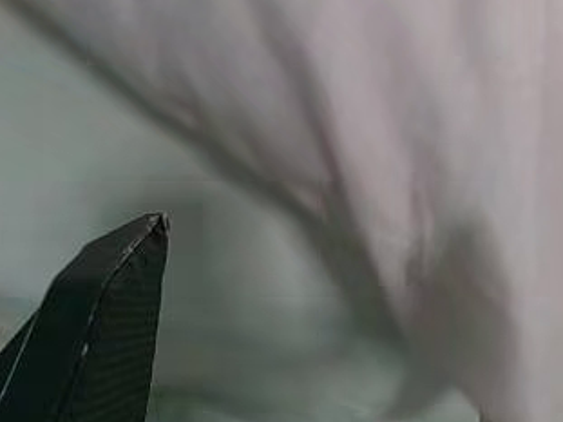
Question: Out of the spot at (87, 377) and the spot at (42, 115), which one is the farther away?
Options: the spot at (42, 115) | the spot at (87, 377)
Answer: the spot at (42, 115)

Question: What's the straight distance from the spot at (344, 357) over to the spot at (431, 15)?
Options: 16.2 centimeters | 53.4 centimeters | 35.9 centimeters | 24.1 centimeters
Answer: 16.2 centimeters

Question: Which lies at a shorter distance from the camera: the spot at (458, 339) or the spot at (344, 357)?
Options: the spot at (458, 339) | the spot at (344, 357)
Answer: the spot at (458, 339)

